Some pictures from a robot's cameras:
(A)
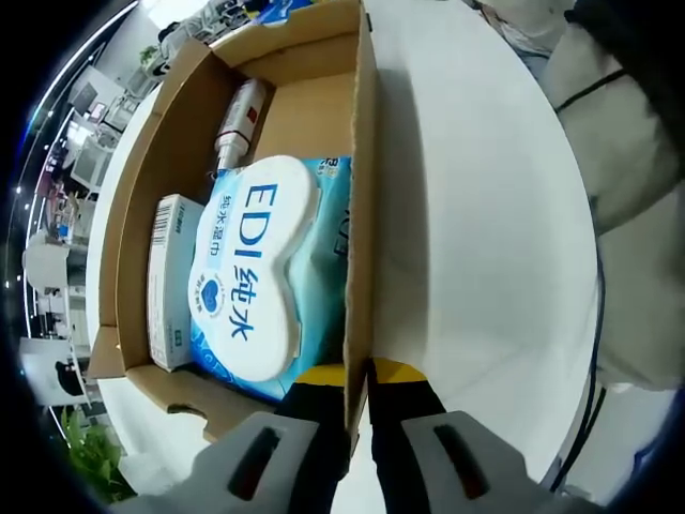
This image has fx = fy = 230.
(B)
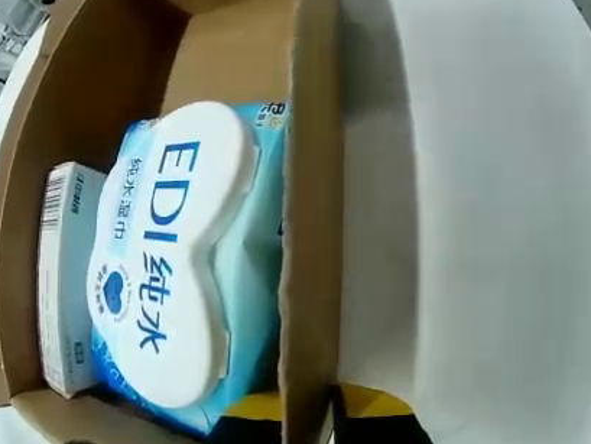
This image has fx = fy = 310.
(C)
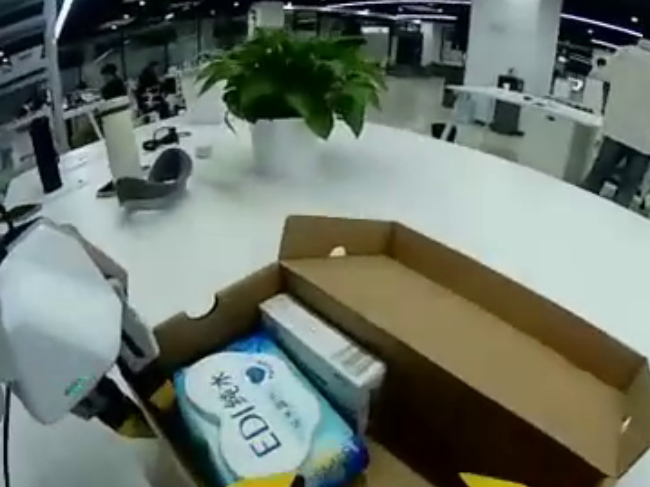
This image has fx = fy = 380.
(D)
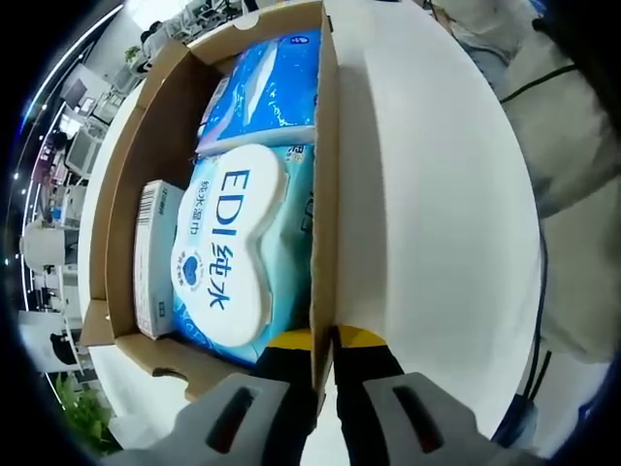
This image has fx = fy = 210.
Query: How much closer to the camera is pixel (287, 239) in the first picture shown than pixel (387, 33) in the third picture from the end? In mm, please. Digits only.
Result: 59
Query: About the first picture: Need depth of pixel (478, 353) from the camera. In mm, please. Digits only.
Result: 121
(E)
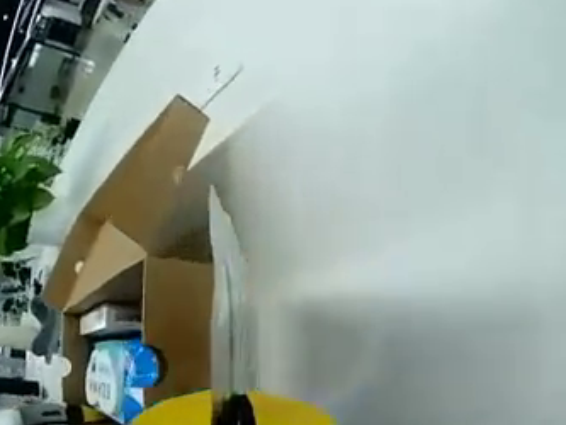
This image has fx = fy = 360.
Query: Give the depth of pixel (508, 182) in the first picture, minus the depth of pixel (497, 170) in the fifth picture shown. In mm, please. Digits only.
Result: -54
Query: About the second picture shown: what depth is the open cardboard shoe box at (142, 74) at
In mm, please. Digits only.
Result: 186
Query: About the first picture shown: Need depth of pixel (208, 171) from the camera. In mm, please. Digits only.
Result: 157
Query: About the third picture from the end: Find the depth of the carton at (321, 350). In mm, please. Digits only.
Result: 261
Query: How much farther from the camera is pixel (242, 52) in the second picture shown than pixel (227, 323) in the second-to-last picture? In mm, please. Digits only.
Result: 90
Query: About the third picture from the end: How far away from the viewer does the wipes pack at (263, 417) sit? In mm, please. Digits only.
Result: 218
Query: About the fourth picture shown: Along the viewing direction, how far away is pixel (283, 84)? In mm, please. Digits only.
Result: 109
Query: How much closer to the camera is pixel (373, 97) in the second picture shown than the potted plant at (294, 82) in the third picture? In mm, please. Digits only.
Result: 510
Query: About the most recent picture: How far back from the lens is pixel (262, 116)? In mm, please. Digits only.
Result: 359
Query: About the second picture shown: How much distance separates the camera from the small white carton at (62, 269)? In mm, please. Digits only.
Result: 113
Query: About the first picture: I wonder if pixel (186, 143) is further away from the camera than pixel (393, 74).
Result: no
